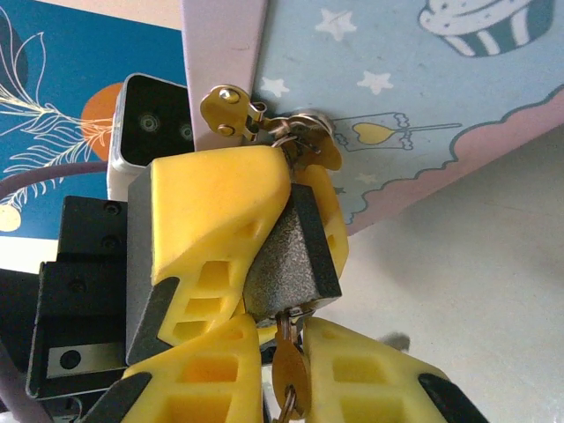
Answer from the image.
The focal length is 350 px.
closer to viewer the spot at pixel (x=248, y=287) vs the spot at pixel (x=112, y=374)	The spot at pixel (x=248, y=287).
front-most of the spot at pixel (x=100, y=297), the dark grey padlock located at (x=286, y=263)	The dark grey padlock located at (x=286, y=263).
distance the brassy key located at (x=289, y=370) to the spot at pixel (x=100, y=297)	7.8 centimetres.
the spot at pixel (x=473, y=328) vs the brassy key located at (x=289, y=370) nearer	The brassy key located at (x=289, y=370).
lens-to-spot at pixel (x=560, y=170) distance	10.3 centimetres.
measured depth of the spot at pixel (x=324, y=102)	7.5 centimetres.
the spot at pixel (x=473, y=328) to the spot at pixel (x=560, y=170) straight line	6.2 centimetres.
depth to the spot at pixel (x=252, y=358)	7.0 centimetres.
